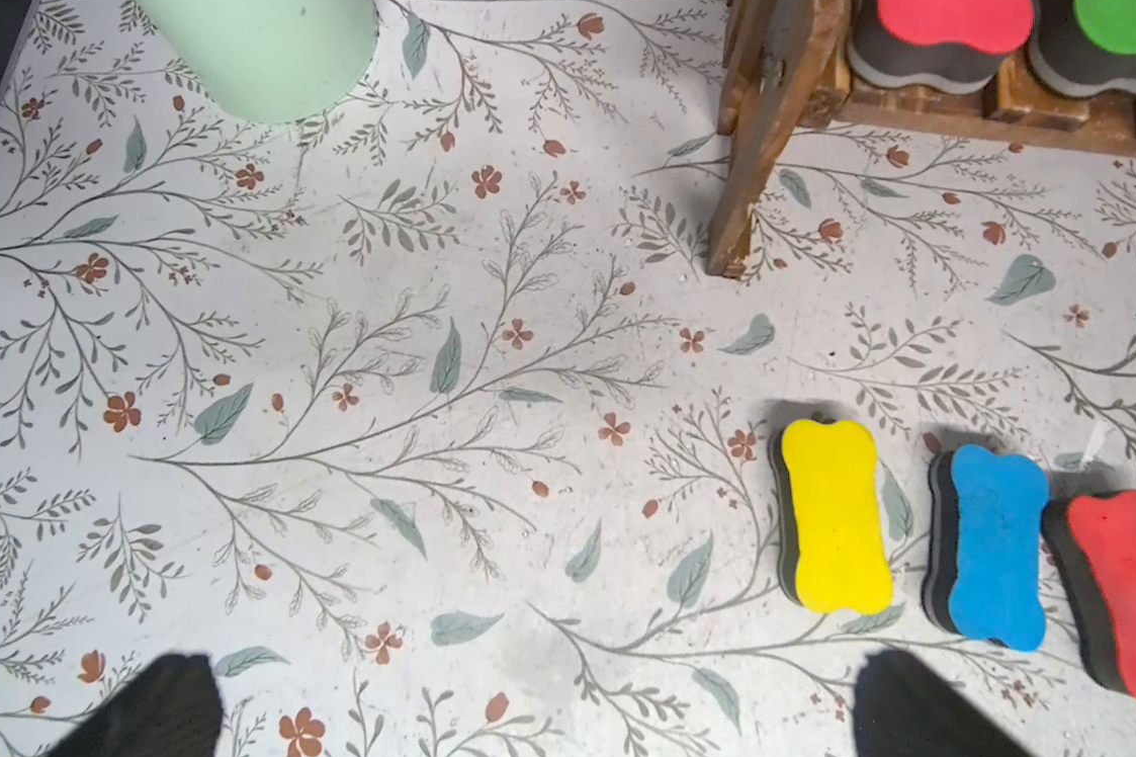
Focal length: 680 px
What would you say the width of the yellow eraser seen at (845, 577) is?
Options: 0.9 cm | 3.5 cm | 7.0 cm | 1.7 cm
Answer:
3.5 cm
